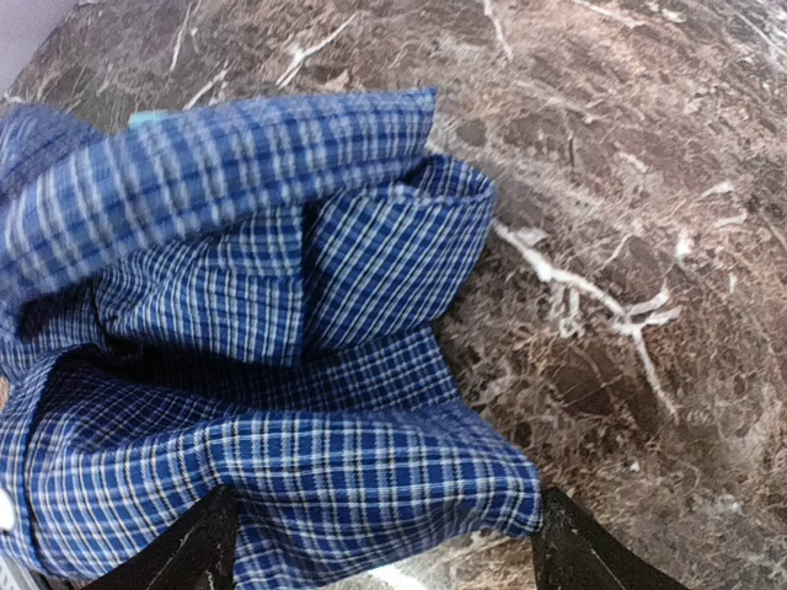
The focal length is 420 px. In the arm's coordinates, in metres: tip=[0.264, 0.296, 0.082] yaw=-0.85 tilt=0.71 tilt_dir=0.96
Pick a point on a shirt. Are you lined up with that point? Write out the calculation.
Shirt: at (271, 307)
Spot straight below the gripper: (384, 509)
Error right in the image ≈ -0.036 m
Error up in the image ≈ 0.054 m
Image right, in the arm's axes = (cos(yaw), sin(yaw)) = (cos(-0.85), sin(-0.85)) = (0.660, -0.751)
Image up, in the arm's axes = (-sin(yaw), cos(yaw)) = (0.751, 0.660)
Move = error right × image right + error up × image up = -0.036 × (0.660, -0.751) + 0.054 × (0.751, 0.660) = (0.017, 0.063) m
Target = tip + move = (0.264, 0.296) + (0.017, 0.063) = (0.281, 0.359) m
Distance to move = √(0.017² + 0.063²) = 0.065 m
Lined up (within 0.02 m)? 0.065 ≥ 0.02, so no
